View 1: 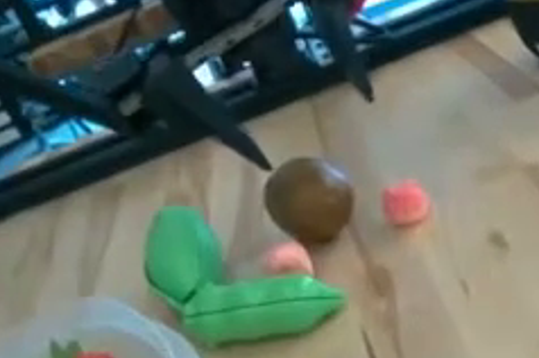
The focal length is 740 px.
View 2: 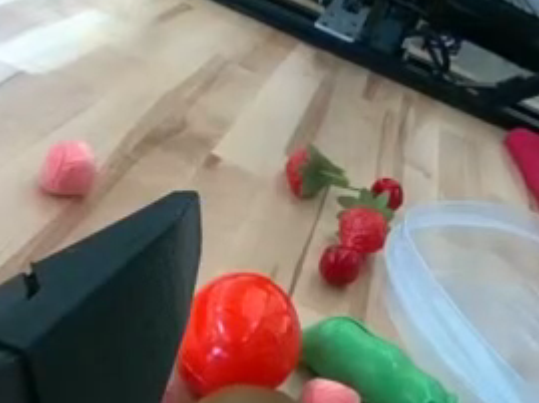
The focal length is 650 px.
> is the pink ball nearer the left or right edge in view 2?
left
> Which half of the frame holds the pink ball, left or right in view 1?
right
